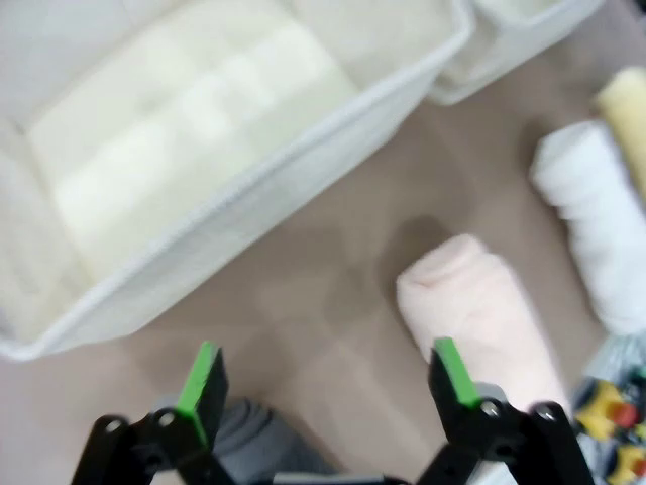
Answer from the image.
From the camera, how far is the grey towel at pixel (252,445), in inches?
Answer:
7.6 inches
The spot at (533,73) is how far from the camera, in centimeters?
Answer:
31.9 centimeters
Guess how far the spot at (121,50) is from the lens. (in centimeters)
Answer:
24.8 centimeters
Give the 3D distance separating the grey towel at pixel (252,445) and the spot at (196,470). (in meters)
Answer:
0.134 meters
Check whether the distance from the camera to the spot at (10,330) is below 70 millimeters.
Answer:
No
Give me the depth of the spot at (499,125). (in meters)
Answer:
0.304 meters
